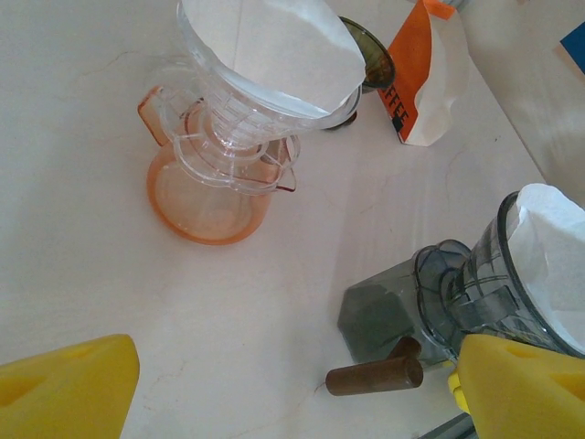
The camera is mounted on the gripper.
**Question:** Is it wrong to say the orange carafe @ (x=207, y=197) isn't to the left of the brown handle @ (x=375, y=375)?
**Answer:** yes

**Question:** If the brown handle @ (x=375, y=375) slides right in the image, does the sideways gap between it and the orange carafe @ (x=207, y=197) get smaller?
**Answer:** no

